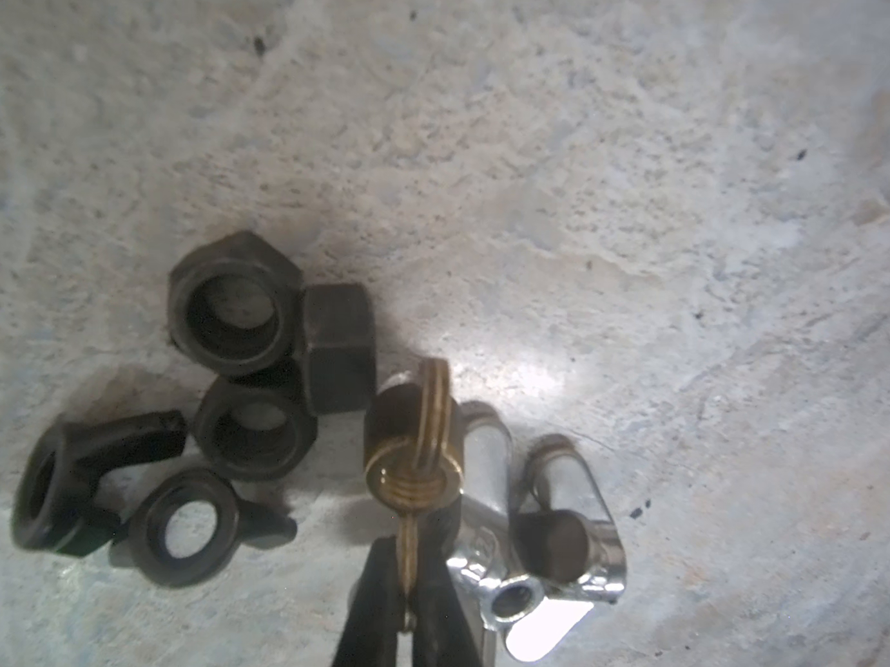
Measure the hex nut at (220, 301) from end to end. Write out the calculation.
Physical size ≈ 2.0 cm
Opposite edges: (168, 295), (296, 310)
Size in the image = √((296 - 168)² + (310 - 295)²) = 129 px
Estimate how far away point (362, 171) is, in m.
0.079
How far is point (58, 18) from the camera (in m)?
0.063
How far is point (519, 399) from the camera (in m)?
0.104
